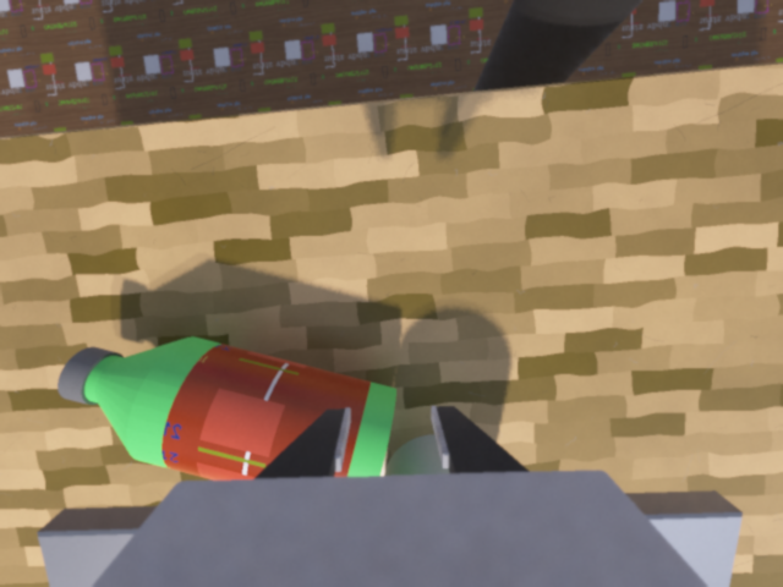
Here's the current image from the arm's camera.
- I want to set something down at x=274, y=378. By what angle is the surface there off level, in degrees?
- 67°
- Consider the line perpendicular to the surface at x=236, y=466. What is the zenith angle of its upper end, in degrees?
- 12°
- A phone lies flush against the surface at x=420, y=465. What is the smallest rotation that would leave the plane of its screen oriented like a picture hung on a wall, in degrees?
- 0°
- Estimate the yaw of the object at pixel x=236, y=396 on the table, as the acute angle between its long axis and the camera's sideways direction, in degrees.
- 14°
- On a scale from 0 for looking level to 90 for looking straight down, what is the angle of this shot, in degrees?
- 83°
